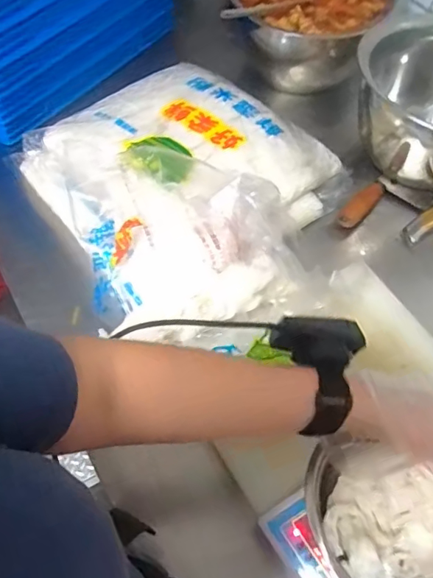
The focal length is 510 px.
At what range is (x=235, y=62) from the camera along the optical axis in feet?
3.53

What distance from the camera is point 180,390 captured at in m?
0.35

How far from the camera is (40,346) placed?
0.29 meters

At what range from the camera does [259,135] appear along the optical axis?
779 millimetres

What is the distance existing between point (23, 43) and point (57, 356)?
0.67 meters

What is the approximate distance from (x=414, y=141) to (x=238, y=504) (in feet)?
2.00

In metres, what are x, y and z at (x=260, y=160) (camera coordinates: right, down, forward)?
(0.056, -0.180, 0.743)

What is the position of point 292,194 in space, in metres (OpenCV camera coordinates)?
(0.104, -0.134, 0.758)

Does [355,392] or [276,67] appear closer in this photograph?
[355,392]

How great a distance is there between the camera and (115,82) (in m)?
0.98

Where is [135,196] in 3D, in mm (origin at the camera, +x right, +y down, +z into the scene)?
(-113, -121, 675)

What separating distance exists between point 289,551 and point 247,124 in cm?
57.9

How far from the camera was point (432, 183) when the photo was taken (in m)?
0.81

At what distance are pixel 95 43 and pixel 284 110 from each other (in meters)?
0.37

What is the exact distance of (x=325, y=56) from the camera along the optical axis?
0.88m

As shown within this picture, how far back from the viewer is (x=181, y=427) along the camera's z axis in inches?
14.05

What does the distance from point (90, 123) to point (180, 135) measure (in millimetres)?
136

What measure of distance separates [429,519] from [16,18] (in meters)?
0.81

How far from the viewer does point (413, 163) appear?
2.638 feet
